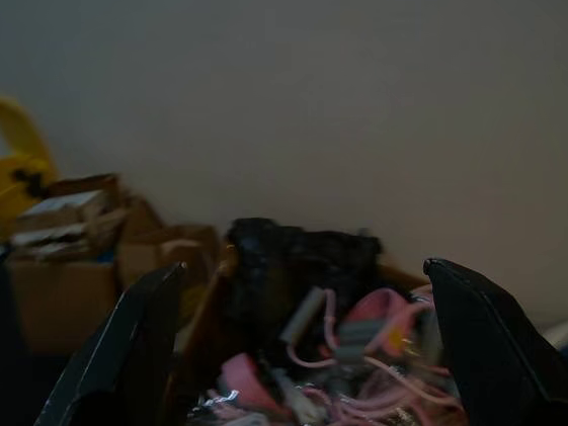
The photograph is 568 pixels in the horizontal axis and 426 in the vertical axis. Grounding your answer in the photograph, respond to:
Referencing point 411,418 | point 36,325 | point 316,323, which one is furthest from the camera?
point 36,325

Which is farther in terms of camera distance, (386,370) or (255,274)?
(255,274)

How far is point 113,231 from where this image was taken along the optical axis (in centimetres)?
87.5

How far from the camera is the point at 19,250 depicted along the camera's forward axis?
0.854 meters

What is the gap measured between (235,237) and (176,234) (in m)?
0.302

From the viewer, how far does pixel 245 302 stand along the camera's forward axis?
0.666 meters

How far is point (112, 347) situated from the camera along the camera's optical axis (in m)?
0.069

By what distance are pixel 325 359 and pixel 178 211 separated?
53.3 cm

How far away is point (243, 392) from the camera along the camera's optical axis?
554 mm

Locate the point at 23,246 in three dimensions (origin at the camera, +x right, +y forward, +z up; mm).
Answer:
(-551, 851, -71)

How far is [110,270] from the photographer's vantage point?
83.9cm

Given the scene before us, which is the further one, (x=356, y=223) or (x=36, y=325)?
(x=36, y=325)

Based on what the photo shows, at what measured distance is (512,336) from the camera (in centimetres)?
7.4

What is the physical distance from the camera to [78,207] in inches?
33.16

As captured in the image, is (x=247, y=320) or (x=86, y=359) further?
(x=247, y=320)

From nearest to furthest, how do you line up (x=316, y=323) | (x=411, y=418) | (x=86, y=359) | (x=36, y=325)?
1. (x=86, y=359)
2. (x=411, y=418)
3. (x=316, y=323)
4. (x=36, y=325)

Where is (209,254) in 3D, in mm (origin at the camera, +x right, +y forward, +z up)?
(-168, 913, -93)

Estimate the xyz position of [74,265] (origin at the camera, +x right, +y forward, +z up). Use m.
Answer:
(-0.438, 0.843, -0.110)

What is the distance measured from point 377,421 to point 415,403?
5.4 cm

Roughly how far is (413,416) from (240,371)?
232 mm

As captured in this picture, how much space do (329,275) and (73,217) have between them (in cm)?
54.8

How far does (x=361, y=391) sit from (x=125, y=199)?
67.1 cm

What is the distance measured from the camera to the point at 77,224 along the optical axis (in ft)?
2.750
